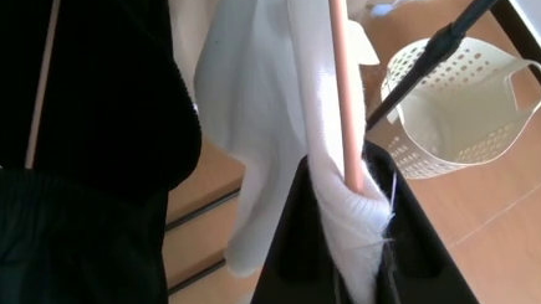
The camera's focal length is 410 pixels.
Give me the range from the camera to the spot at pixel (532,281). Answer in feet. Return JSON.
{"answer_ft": 4.0}
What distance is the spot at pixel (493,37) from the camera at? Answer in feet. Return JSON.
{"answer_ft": 4.8}
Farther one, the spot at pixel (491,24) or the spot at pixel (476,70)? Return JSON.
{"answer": "spot at pixel (491,24)"}
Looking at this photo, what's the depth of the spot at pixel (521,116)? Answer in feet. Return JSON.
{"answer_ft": 3.4}
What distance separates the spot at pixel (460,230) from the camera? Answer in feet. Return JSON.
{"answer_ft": 4.1}
